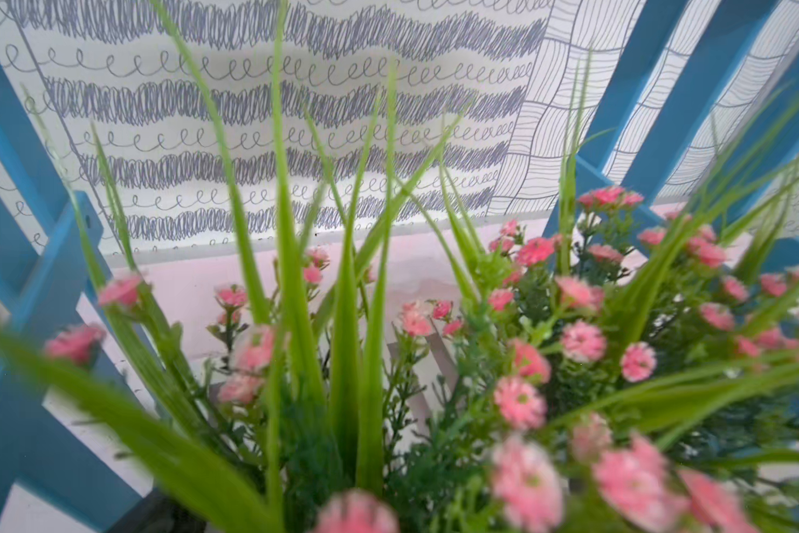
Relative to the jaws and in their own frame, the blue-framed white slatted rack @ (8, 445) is 10.9cm to the left, 0.0cm up and 0.8cm forward.
